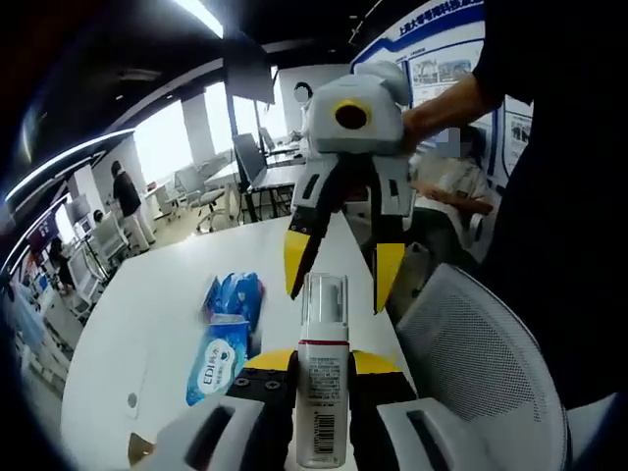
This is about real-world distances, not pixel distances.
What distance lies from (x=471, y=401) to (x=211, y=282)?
56.2cm

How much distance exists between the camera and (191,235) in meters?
2.533

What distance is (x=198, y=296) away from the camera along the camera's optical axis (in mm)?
485

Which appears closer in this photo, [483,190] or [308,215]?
[308,215]

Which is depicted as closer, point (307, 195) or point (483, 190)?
point (307, 195)

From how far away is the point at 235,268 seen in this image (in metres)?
0.564

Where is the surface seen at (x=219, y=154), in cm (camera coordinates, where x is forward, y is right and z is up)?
(358.4, -219.7, 214.2)

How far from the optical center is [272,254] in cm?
59.3

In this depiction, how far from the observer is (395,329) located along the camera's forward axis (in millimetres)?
365

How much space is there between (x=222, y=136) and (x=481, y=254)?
4.631 m

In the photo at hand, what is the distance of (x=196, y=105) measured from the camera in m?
2.844

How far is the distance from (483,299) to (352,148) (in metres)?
0.259

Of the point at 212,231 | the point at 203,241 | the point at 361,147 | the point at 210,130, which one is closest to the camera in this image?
the point at 361,147

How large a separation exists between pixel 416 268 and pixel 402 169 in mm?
1449

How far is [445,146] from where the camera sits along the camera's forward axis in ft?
3.681

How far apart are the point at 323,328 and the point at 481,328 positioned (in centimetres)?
25.5

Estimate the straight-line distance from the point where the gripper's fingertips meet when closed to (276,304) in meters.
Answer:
0.338

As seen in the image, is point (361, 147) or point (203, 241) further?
point (203, 241)

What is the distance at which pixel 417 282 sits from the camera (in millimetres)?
1343

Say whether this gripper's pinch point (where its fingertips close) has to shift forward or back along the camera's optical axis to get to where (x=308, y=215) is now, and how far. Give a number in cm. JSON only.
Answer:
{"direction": "forward", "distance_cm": 2.9}

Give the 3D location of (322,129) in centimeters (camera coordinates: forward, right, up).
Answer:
(13.1, -0.1, 9.3)

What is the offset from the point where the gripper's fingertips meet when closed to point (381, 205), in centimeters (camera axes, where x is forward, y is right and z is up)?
(2.0, 4.5, 8.8)

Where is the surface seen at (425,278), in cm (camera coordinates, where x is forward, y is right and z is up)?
(133.1, 71.7, -15.5)

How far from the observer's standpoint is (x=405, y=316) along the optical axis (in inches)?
13.60

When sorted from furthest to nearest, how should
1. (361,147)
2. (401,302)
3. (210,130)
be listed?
(210,130)
(401,302)
(361,147)

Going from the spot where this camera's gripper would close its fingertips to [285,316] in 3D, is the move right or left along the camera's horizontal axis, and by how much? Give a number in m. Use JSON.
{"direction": "left", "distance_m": 0.077}

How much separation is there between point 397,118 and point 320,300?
135 millimetres
